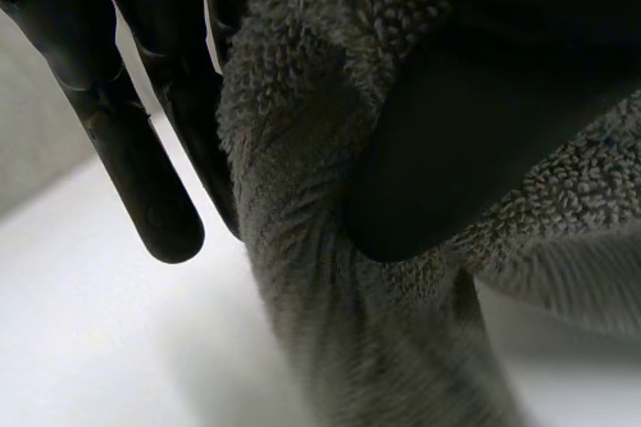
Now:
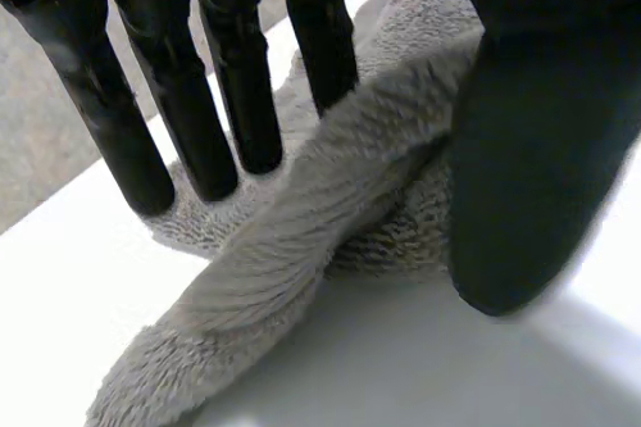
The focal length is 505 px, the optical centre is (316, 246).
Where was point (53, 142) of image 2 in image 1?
out of view
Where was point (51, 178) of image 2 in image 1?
out of view
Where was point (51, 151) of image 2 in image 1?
out of view
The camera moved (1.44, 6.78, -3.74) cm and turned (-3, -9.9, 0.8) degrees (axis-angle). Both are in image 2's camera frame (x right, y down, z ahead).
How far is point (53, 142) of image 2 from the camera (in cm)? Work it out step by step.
Match in image 1: out of view, so can't triangulate
Depth by eye ≈ 62.0 cm
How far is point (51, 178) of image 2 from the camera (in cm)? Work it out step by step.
Match in image 1: out of view, so can't triangulate
Depth by eye ≈ 63.2 cm
